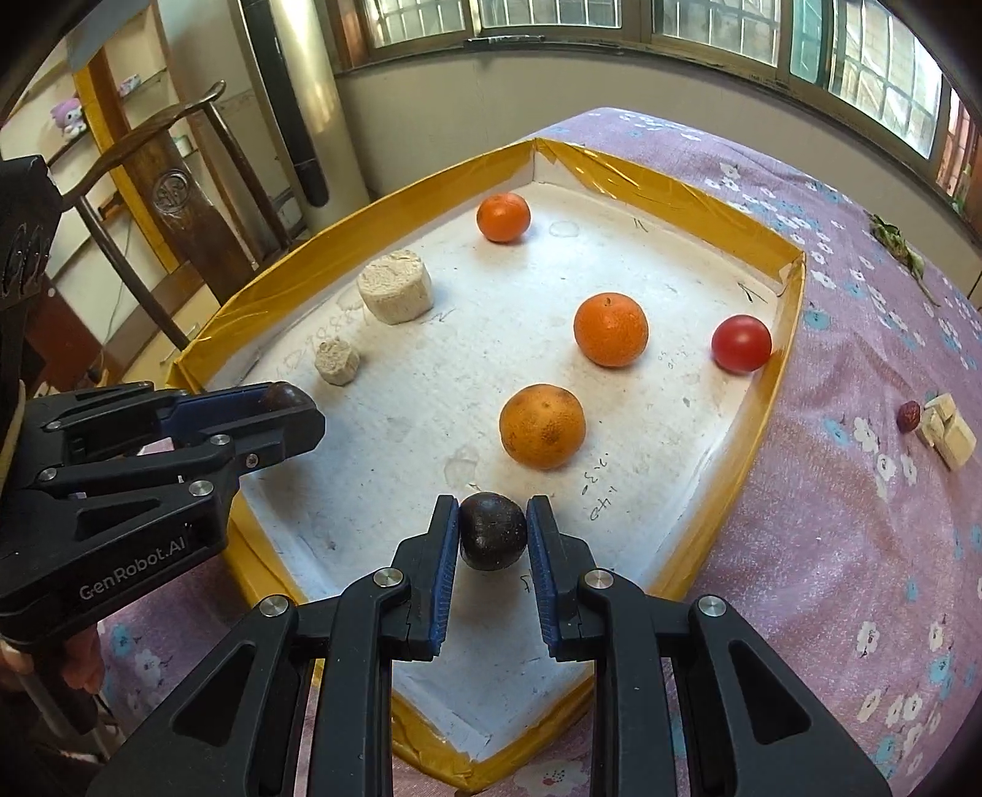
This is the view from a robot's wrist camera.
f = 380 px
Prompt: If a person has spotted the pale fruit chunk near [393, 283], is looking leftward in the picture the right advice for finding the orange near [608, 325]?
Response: no

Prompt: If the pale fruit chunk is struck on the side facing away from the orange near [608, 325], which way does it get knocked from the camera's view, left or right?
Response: right

